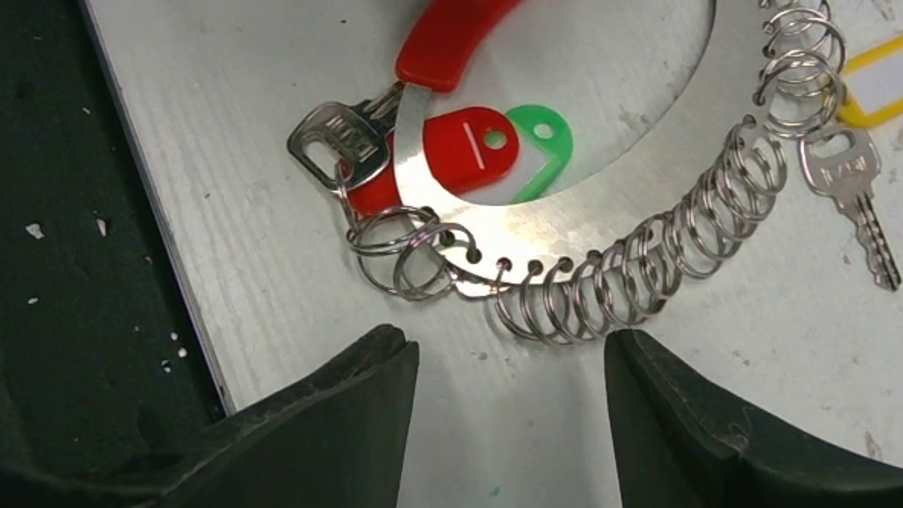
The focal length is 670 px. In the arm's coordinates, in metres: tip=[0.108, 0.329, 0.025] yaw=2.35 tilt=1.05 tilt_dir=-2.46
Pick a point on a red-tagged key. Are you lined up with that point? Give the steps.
Red-tagged key: pixel (470, 138)
Spot straight below the gripper: (493, 345)
Gap right in the image ≈ -0.007 m
Gap up in the image ≈ 0.054 m
Image right, in the arm's axes = (cos(yaw), sin(yaw)) = (cos(2.35), sin(2.35)) = (-0.703, 0.711)
Image up, in the arm's axes = (-sin(yaw), cos(yaw)) = (-0.711, -0.703)
Move = gap right × image right + gap up × image up = -0.007 × (-0.703, 0.711) + 0.054 × (-0.711, -0.703) = (-0.033, -0.043) m
New position = tip + move = (0.108, 0.329) + (-0.033, -0.043) = (0.075, 0.286) m
Distance to move = √((-0.033)² + (-0.043)²) = 0.054 m
Lined up (within 0.02 m)? 0.054 ≥ 0.02, so no
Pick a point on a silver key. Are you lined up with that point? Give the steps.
Silver key: pixel (842, 173)
Spot straight below the gripper: (493, 345)
Gap right in the image ≈ 0.106 m
Gap up in the image ≈ 0.052 m
Image right, in the arm's axes = (cos(yaw), sin(yaw)) = (cos(2.35), sin(2.35)) = (-0.703, 0.711)
Image up, in the arm's axes = (-sin(yaw), cos(yaw)) = (-0.711, -0.703)
Move = gap right × image right + gap up × image up = 0.106 × (-0.703, 0.711) + 0.052 × (-0.711, -0.703) = (-0.111, 0.039) m
New position = tip + move = (0.108, 0.329) + (-0.111, 0.039) = (-0.003, 0.368) m
Distance to move = √((-0.111)² + 0.039²) = 0.118 m
Lined up (within 0.02 m)? 0.118 ≥ 0.02, so no
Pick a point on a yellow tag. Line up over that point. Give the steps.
Yellow tag: pixel (896, 77)
Spot straight below the gripper: (493, 345)
Gap right in the image ≈ 0.127 m
Gap up in the image ≈ 0.085 m
Image right, in the arm's axes = (cos(yaw), sin(yaw)) = (cos(2.35), sin(2.35)) = (-0.703, 0.711)
Image up, in the arm's axes = (-sin(yaw), cos(yaw)) = (-0.711, -0.703)
Move = gap right × image right + gap up × image up = 0.127 × (-0.703, 0.711) + 0.085 × (-0.711, -0.703) = (-0.150, 0.031) m
New position = tip + move = (0.108, 0.329) + (-0.150, 0.031) = (-0.042, 0.360) m
Distance to move = √((-0.150)² + 0.031²) = 0.153 m
Lined up before moving (within 0.02 m)? 0.153 ≥ 0.02, so no
